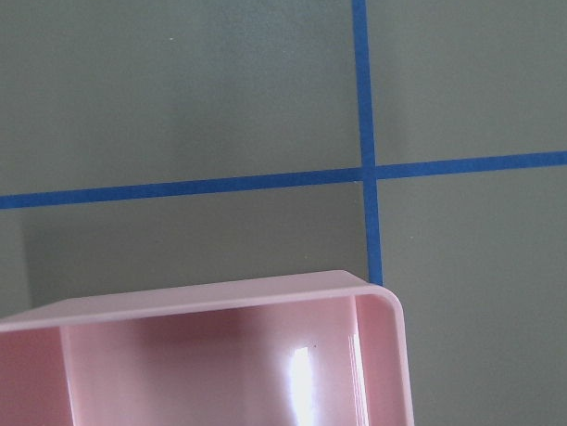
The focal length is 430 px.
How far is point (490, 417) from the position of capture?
0.320 m

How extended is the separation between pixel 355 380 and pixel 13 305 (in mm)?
265

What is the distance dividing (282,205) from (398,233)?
0.089 metres

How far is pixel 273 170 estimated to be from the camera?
1.042 ft

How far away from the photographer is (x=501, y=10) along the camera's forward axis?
0.308m

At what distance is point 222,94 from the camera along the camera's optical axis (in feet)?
1.037

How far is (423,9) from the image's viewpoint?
31.0cm

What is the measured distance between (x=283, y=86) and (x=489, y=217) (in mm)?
180

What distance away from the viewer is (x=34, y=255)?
32.5cm

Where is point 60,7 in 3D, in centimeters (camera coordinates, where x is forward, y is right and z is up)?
(31.6, -16.5, 15.2)

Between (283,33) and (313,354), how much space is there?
0.777ft

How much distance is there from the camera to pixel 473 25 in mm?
309

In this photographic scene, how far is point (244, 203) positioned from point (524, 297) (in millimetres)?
219

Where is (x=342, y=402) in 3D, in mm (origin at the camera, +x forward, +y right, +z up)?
(320, 44, -141)

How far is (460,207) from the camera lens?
12.40 inches

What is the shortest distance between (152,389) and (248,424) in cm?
7.7

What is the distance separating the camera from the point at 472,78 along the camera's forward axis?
0.311 metres

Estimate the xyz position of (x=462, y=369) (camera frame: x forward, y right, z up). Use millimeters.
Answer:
(320, 134, -117)
